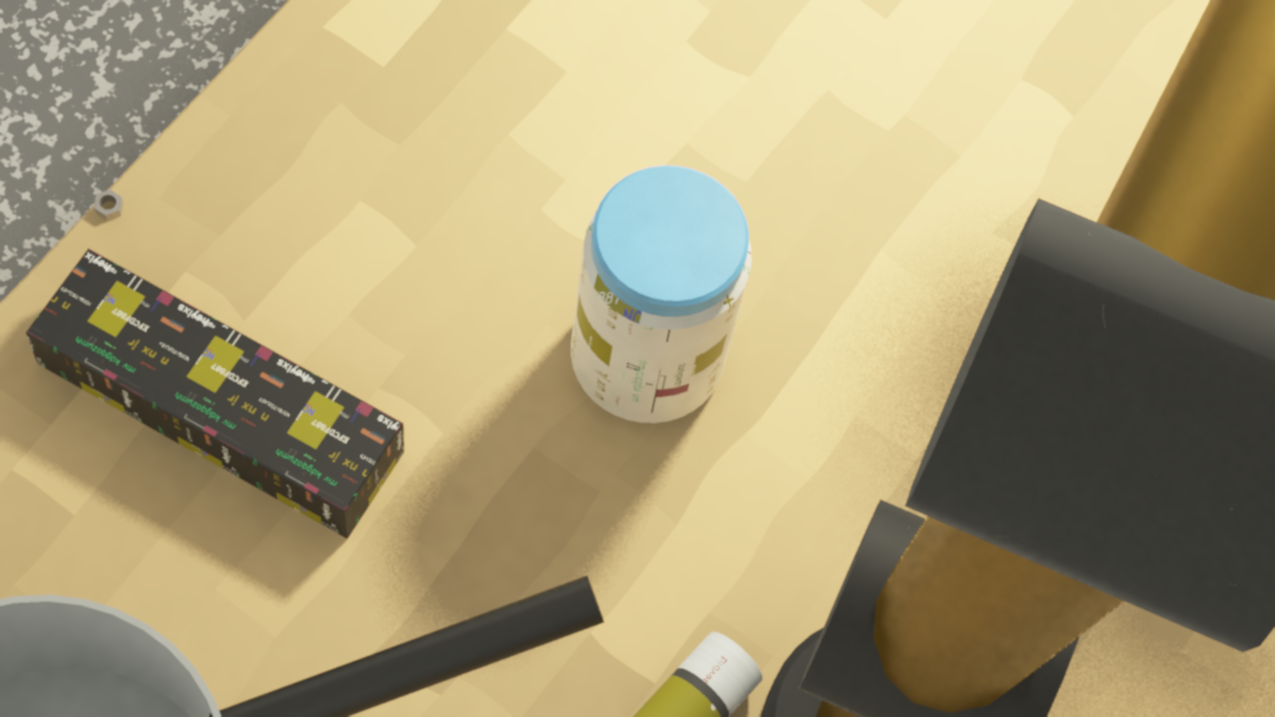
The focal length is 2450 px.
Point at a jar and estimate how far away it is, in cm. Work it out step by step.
Position in the image: (659, 293)
Edges: (579, 278), (738, 310)
Apparent size = √((738 - 579)² + (310 - 278)²) = 162 px
Real size ≈ 7.4 cm
Depth = focal length × real size / apparent size = 2450 × 7.4 / 162 = 111.9 cm
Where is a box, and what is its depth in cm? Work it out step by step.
Position in the image: (217, 392)
Edges: (51, 298), (381, 484)
Apparent size = √((381 - 51)² + (484 - 298)²) = 379 px
Real size ≈ 18.2 cm
Depth = focal length × real size / apparent size = 2450 × 18.2 / 379 = 117.7 cm
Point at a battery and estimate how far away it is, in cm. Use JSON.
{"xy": [706, 682], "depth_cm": 112.7}
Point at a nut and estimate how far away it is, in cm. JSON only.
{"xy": [106, 198], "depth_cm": 123.5}
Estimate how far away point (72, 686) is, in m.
1.133
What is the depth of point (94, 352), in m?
1.163
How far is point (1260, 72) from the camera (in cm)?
64.4
